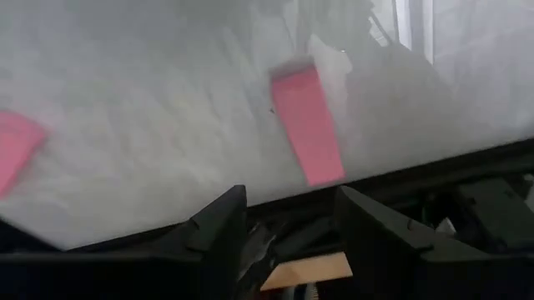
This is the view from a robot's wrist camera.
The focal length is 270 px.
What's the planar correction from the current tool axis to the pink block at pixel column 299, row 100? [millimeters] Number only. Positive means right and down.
+9, -27
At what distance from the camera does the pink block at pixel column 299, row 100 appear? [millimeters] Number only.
160
